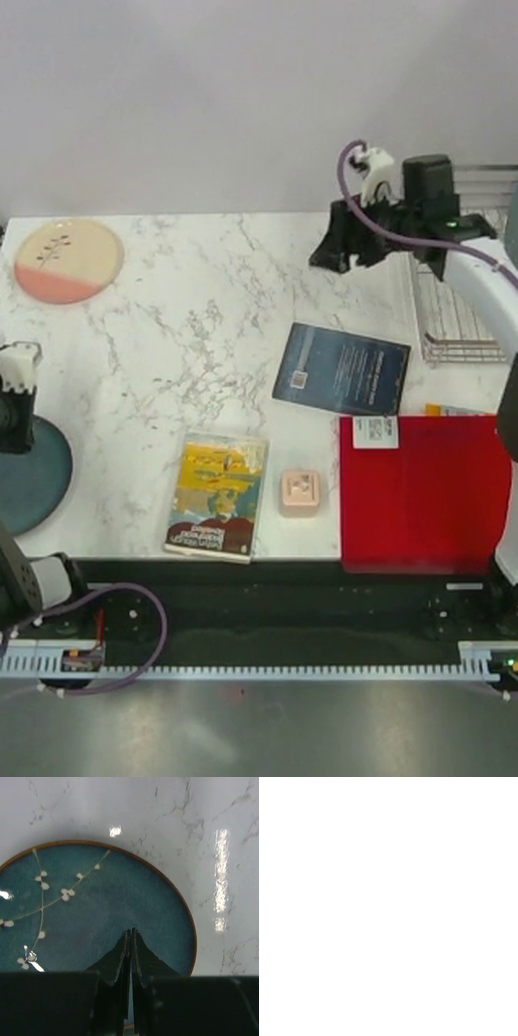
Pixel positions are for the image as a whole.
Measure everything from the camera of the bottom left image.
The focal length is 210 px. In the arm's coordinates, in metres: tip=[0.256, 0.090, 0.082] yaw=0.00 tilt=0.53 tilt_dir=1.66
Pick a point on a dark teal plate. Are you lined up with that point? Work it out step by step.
Dark teal plate: pixel (82, 912)
Where the gripper would land: (134, 906)
Gap right in the picture ≈ -0.053 m
Gap up in the picture ≈ -0.010 m
Picture right, in the arm's axes = (cos(yaw), sin(yaw)) = (cos(0.00), sin(0.00)) = (1.000, 0.000)
Picture up, in the arm's axes = (-sin(yaw), cos(yaw)) = (0.000, 1.000)
Move = gap right × picture right + gap up × picture up = -0.053 × (1.000, 0.000) + (-0.010) × (0.000, 1.000) = (-0.053, -0.010) m
Target = tip + move = (0.256, 0.090) + (-0.053, -0.010) = (0.203, 0.080) m
Distance to move = √((-0.053)² + (-0.010)²) = 0.054 m
Lined up (within 0.02 m)? 0.054 ≥ 0.02, so no
